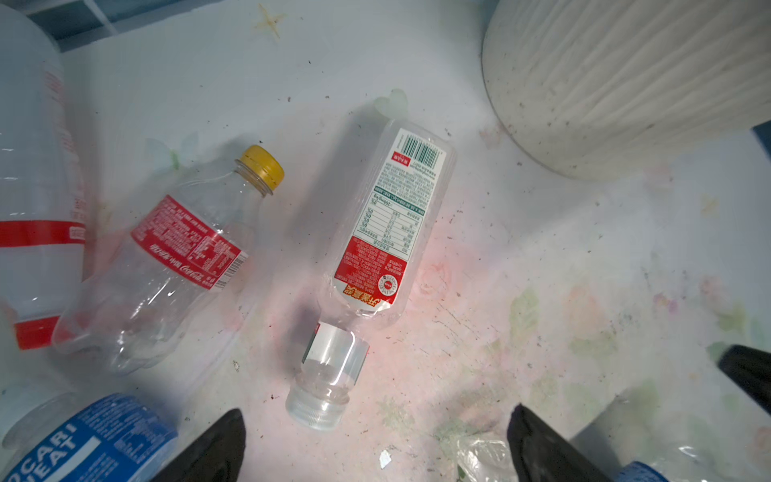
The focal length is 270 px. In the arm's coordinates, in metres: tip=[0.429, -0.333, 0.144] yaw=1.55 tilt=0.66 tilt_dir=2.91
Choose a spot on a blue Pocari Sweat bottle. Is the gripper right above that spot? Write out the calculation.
Blue Pocari Sweat bottle: pixel (83, 442)
Where the gripper would land: (355, 358)
Gap right in the image ≈ -0.147 m
Gap up in the image ≈ -0.031 m
Image right, in the arm's axes = (cos(yaw), sin(yaw)) = (cos(1.55), sin(1.55)) = (0.021, 1.000)
Image up, in the arm's axes = (-sin(yaw), cos(yaw)) = (-1.000, 0.021)
Move = gap right × image right + gap up × image up = -0.147 × (0.021, 1.000) + (-0.031) × (-1.000, 0.021) = (0.028, -0.148) m
New position = tip + move = (0.429, -0.333) + (0.028, -0.148) = (0.457, -0.481) m
Distance to move = √(0.028² + (-0.148)²) = 0.151 m
Lined up (within 0.02 m)? 0.151 ≥ 0.02, so no
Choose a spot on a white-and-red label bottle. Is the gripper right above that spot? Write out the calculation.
White-and-red label bottle: pixel (388, 234)
Where the gripper would land: (355, 358)
Gap right in the image ≈ 0.017 m
Gap up in the image ≈ 0.077 m
Image right, in the arm's axes = (cos(yaw), sin(yaw)) = (cos(1.55), sin(1.55)) = (0.021, 1.000)
Image up, in the arm's axes = (-sin(yaw), cos(yaw)) = (-1.000, 0.021)
Move = gap right × image right + gap up × image up = 0.017 × (0.021, 1.000) + 0.077 × (-1.000, 0.021) = (-0.077, 0.019) m
New position = tip + move = (0.429, -0.333) + (-0.077, 0.019) = (0.352, -0.314) m
Distance to move = √((-0.077)² + 0.019²) = 0.079 m
Lined up (within 0.02 m)? 0.079 ≥ 0.02, so no
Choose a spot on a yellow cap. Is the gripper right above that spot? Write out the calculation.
Yellow cap: pixel (263, 167)
Where the gripper would land: (355, 358)
Gap right in the image ≈ -0.067 m
Gap up in the image ≈ 0.125 m
Image right, in the arm's axes = (cos(yaw), sin(yaw)) = (cos(1.55), sin(1.55)) = (0.021, 1.000)
Image up, in the arm's axes = (-sin(yaw), cos(yaw)) = (-1.000, 0.021)
Move = gap right × image right + gap up × image up = -0.067 × (0.021, 1.000) + 0.125 × (-1.000, 0.021) = (-0.126, -0.064) m
New position = tip + move = (0.429, -0.333) + (-0.126, -0.064) = (0.303, -0.397) m
Distance to move = √((-0.126)² + (-0.064)²) = 0.141 m
Lined up (within 0.02 m)? 0.141 ≥ 0.02, so no
